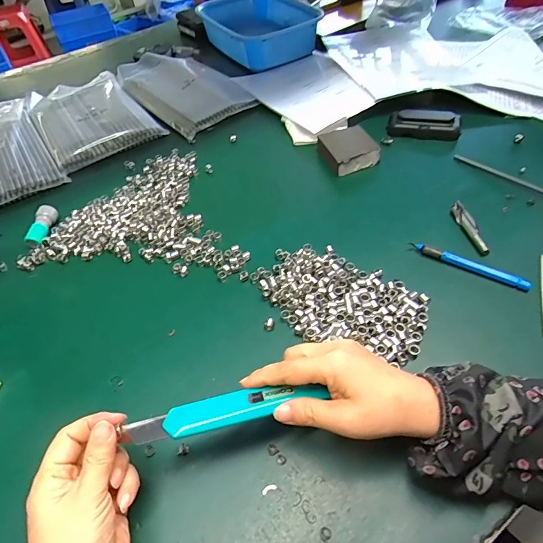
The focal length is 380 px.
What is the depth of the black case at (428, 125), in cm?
57.1
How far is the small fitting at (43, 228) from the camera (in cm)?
51.0
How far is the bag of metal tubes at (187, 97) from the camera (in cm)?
75.7
